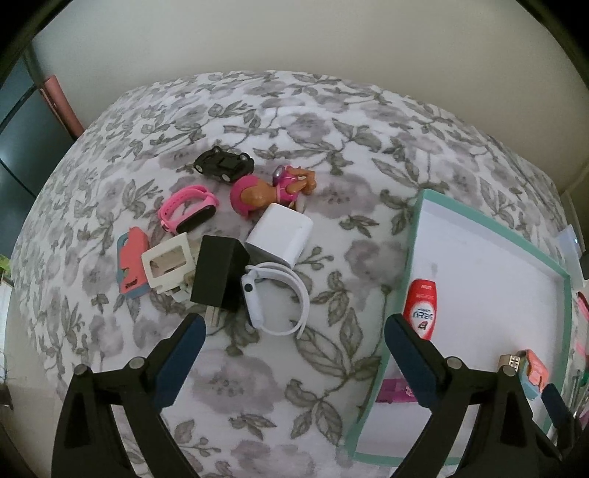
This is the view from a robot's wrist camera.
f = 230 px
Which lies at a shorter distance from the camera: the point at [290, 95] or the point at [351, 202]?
The point at [351, 202]

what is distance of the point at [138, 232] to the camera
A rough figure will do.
197 millimetres

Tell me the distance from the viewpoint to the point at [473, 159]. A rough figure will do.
239 millimetres

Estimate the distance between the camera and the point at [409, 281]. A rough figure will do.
149 millimetres

